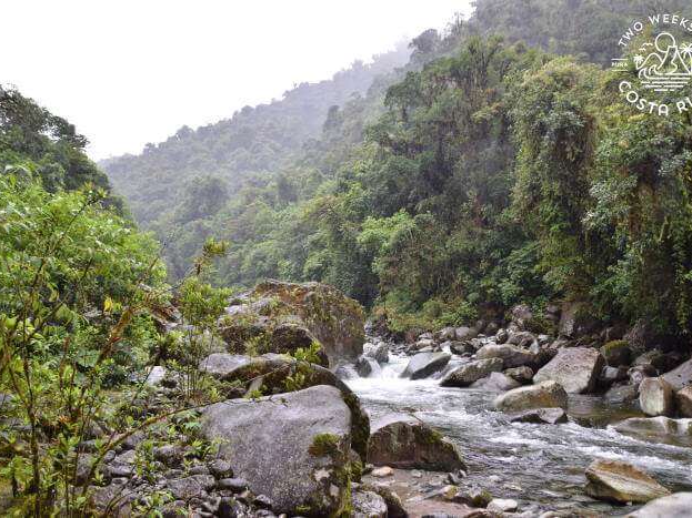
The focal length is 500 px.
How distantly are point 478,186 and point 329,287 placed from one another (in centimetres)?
1276

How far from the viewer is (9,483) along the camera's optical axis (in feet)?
9.58

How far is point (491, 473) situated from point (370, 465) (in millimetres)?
1617

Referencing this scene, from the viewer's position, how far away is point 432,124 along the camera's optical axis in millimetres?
28430

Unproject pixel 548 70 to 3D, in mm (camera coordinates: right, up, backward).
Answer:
(6807, 6359, -16804)

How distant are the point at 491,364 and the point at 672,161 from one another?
244 inches

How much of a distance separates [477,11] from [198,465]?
207 ft

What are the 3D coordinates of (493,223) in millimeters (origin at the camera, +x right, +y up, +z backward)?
(7369, 1773, -24871)

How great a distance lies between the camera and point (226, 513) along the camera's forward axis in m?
3.40

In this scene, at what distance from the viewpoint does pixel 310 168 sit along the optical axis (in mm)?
67902

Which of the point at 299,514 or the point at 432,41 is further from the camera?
the point at 432,41

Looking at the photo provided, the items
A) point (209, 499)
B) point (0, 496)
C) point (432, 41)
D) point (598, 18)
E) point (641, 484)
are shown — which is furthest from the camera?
point (432, 41)

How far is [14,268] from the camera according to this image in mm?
2062

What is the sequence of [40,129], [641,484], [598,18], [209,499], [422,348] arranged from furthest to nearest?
[598,18] > [40,129] > [422,348] > [641,484] > [209,499]

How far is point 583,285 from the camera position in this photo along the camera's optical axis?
53.3ft

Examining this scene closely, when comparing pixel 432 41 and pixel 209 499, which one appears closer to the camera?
pixel 209 499

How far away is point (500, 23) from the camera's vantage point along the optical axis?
51626 millimetres

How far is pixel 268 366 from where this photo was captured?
5969 millimetres

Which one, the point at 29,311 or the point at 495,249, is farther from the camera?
the point at 495,249

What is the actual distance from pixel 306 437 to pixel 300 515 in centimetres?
63

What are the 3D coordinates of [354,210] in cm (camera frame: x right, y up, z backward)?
(58, 318, -3241)

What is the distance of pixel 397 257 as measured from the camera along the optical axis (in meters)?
26.0

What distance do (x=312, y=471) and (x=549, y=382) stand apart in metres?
7.82
